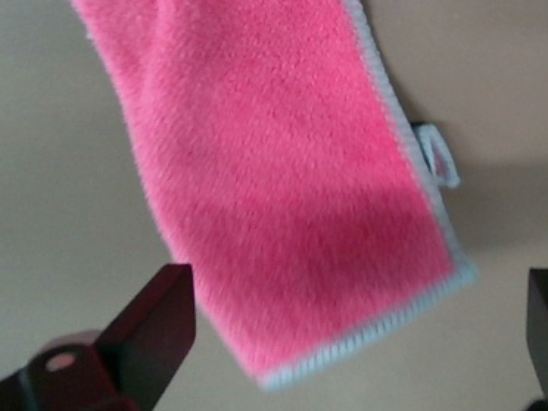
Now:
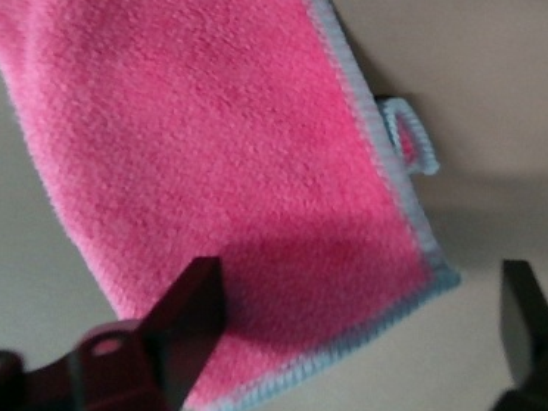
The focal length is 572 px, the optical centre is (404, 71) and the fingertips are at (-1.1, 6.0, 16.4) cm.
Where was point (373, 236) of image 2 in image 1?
[412, 233]
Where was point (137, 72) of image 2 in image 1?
[228, 100]
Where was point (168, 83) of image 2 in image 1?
[252, 109]
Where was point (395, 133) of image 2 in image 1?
[429, 153]
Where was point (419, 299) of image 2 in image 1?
[446, 288]
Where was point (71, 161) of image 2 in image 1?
[173, 168]
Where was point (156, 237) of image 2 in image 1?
[232, 232]
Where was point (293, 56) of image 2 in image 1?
[348, 92]
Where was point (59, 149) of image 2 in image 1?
[165, 158]
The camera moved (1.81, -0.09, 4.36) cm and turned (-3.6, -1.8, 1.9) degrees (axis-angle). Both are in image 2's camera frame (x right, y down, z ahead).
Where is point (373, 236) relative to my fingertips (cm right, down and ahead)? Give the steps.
In image 1: (412, 233)
Lens distortion: small
Corrected for the turn = (412, 233) rotated by (3.6, 1.8, -1.9) degrees = (434, 194)
Shift in x = 434 - 373 = 61 px
Pixels from centre = 434 - 404 = 30 px
Depth = (focal length * move right - pixels from centre * move ahead) / shift = (572 * 1.81 - 30 * 4.36) / 61 = (1035.32 - 130.8) / 61 = 904.52 / 61 = 14.8 cm
Right of the camera = (x - centre x) * depth / focal length = (373 - 404) * 14.8 / 572 = -0.8 cm
Down from the camera = (y - centre y) * depth / focal length = (236 - 71) * 14.8 / 572 = 4.3 cm
Offset = (right, down, depth) - fingertips = (-0.8, 4.3, 14.8) - (-1.1, 6.0, 16.4) = (0.3, -1.7, -1.6) cm
Would the fingertips close on that exact spot? no
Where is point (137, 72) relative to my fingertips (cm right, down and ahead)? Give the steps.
In image 1: (228, 100)
Lens distortion: small
Corrected for the turn = (228, 100) rotated by (3.6, 1.8, -1.9) degrees = (248, 69)
Shift in x = 248 - 137 = 111 px
Pixels from centre = 248 - 404 = -156 px
Depth = (focal length * move right - pixels from centre * move ahead) / shift = (572 * 1.81 - (-156) * 4.36) / 111 = (1035.32 - (-680.16)) / 111 = 1715.48 / 111 = 15.5 cm
Right of the camera = (x - centre x) * depth / focal length = (137 - 404) * 15.5 / 572 = -7.2 cm
Down from the camera = (y - centre y) * depth / focal length = (72 - 71) * 15.5 / 572 = 0.0 cm
Offset = (right, down, depth) - fingertips = (-7.2, 0.0, 15.5) - (-1.1, 6.0, 16.4) = (-6.1, -6.0, -0.9) cm
Would the fingertips close on that exact spot? no
